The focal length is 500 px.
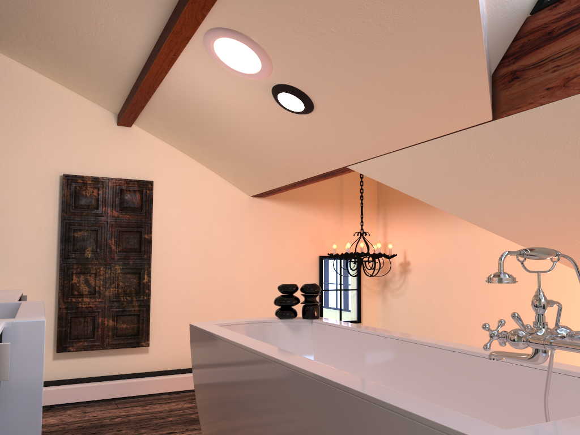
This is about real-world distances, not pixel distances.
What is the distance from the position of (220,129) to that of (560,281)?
241 cm

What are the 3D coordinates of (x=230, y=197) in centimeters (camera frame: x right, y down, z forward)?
(-51, -34, 426)

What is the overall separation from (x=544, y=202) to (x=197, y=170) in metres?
2.78

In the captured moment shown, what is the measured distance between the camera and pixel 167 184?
4.03 meters

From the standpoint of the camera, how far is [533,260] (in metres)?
3.36

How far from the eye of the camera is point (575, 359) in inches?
122

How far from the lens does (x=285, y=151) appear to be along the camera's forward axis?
3.20 m

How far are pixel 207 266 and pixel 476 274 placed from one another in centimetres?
212

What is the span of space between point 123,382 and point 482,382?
2.65m

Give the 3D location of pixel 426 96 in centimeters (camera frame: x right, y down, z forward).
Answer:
(57, -59, 210)

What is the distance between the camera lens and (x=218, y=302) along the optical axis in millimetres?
4162

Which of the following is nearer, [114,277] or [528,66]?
[528,66]

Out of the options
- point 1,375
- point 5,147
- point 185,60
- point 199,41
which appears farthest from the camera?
point 5,147

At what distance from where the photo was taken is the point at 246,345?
6.44ft

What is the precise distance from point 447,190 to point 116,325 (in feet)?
8.50

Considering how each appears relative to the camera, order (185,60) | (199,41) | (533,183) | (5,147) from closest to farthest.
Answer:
(533,183), (199,41), (185,60), (5,147)

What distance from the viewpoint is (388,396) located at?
121 cm

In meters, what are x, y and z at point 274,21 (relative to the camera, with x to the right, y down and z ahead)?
(-0.07, -0.90, 2.10)

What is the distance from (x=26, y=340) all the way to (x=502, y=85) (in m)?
1.88

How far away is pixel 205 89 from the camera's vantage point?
114 inches

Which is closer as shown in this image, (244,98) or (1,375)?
(1,375)

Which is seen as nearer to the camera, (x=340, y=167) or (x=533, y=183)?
(x=533, y=183)

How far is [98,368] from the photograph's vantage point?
3737mm
